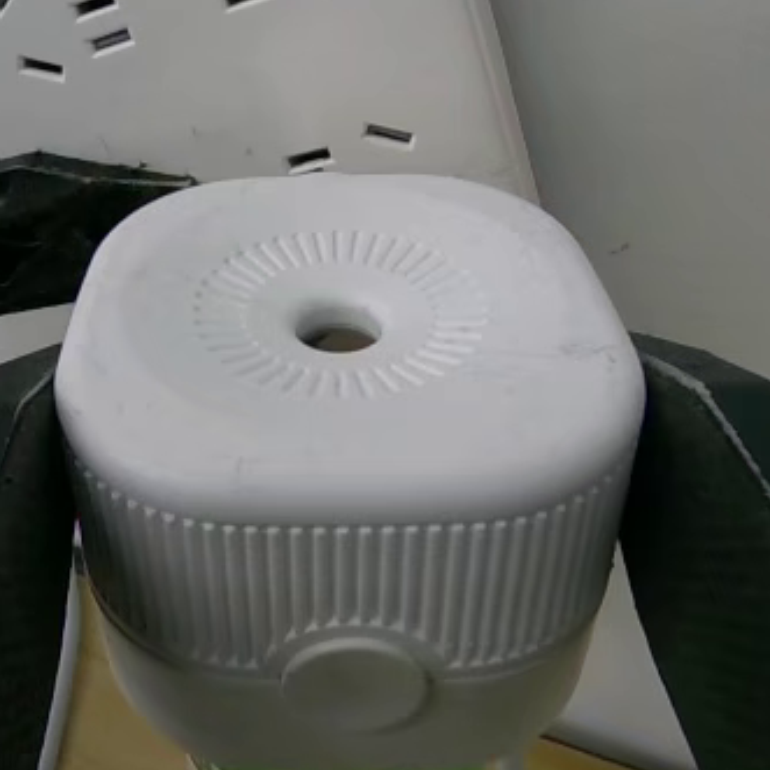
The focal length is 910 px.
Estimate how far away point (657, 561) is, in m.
0.09
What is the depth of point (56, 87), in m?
0.16
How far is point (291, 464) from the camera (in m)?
0.07
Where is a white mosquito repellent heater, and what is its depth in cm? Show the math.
Position in the image: (343, 410)
Opposite edges: (75, 501), (624, 501)
Apparent size = 624 − 75 = 549 px
Actual size ≈ 4.9 cm
Distance = focal length × actual size ÷ apparent size = 910 × 4.9 ÷ 549 = 8.1 cm
